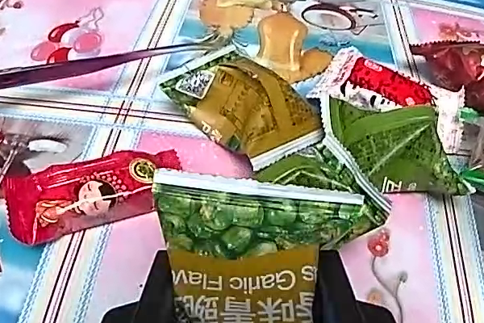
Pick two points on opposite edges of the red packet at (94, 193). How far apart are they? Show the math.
True size ~ 2.3 cm
Endpoints: (87, 161), (101, 223)
Apparent size = sqrt((101 - 87)**2 + (223 - 161)**2) = 64 px
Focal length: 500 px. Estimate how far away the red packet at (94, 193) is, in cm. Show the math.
Depth = focal length * true size / apparent size = 500 * 2.3 / 64 = 18.0 cm
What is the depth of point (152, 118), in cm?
22.3
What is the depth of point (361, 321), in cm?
9.0
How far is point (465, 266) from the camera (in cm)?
17.8
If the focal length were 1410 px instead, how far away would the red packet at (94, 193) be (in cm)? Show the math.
Depth = focal length * true size / apparent size = 1410 * 2.3 / 64 = 50.7 cm
